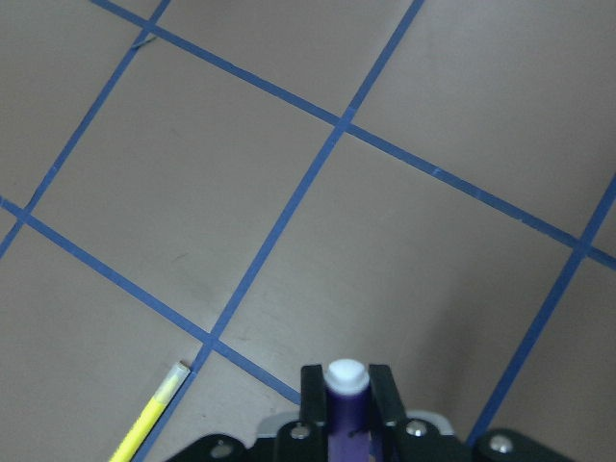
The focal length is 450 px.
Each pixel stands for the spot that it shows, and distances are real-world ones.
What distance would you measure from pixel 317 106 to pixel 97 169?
234 millimetres

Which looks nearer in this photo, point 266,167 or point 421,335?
point 421,335

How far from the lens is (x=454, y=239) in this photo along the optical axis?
401mm

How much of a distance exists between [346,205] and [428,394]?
0.181 metres

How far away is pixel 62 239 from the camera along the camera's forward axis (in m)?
0.452

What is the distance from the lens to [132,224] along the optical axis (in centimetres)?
44.5

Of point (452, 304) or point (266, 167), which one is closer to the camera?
point (452, 304)

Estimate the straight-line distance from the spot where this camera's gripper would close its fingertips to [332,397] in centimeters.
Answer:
2.6

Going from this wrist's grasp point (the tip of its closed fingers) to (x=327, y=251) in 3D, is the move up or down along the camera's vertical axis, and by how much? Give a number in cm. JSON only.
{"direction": "up", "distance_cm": 4.0}

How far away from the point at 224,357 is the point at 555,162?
349 mm

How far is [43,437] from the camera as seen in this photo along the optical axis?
0.421 metres

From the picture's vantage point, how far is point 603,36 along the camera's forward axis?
41.3 centimetres

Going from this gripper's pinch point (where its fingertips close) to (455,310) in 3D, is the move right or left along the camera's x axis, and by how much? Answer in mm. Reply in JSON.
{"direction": "right", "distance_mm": 115}

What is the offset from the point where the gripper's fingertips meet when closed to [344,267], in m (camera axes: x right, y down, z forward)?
(0.018, -0.026, 0.250)

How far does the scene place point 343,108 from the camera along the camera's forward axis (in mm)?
435

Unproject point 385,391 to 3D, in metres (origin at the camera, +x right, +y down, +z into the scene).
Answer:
(0.022, 0.048, 0.134)

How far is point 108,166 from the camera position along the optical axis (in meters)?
0.459

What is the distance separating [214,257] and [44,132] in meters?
0.236

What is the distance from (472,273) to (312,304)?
14.5cm

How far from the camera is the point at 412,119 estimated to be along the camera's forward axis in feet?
1.391

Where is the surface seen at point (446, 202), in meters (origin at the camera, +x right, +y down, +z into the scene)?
(0.124, -0.028, 0.408)

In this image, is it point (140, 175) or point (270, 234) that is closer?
point (270, 234)

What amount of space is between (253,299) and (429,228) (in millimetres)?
175

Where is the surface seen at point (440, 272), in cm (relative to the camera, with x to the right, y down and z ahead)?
(11.6, 3.6, 39.8)

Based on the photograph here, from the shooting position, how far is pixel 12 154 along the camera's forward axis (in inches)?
18.71
